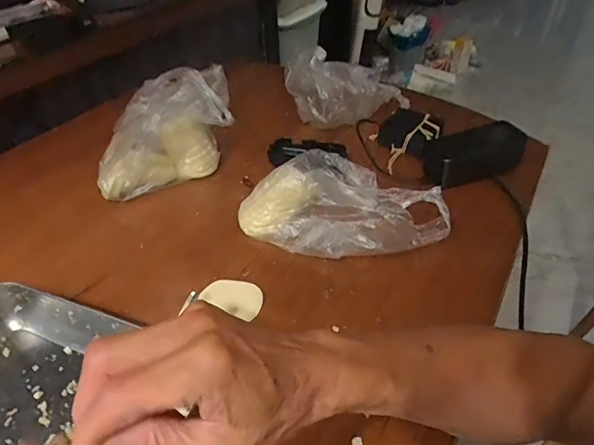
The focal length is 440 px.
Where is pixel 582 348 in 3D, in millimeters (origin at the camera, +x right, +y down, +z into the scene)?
(224, 99, 344)

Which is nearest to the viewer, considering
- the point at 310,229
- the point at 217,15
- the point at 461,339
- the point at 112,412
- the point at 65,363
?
the point at 112,412

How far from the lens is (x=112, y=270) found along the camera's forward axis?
0.657 m

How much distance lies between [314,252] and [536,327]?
1.690 meters

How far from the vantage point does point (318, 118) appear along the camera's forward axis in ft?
2.310

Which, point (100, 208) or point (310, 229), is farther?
point (100, 208)

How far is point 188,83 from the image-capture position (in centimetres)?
58.0

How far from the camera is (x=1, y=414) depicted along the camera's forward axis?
1.211 feet

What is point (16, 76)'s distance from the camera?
0.788 meters

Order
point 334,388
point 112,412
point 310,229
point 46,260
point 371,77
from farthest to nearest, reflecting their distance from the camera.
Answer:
point 371,77
point 46,260
point 310,229
point 334,388
point 112,412

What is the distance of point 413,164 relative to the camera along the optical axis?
0.678 metres

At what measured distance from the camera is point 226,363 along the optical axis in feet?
0.704

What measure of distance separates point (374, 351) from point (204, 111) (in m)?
0.409

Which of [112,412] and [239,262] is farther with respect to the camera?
[239,262]

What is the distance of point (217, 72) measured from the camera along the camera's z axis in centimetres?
77.6

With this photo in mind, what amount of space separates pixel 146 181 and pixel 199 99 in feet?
0.437

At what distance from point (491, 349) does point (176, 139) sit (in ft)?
1.514

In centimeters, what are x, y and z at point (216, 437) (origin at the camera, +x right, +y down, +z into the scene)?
(-4.0, 10.8, 21.9)

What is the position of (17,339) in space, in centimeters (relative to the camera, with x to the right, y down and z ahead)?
(-27.3, 11.4, 42.7)

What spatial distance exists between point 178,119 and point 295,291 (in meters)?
0.286

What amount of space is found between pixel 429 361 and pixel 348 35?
234.2cm

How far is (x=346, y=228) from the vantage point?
49.9cm

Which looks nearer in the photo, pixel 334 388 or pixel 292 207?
pixel 334 388
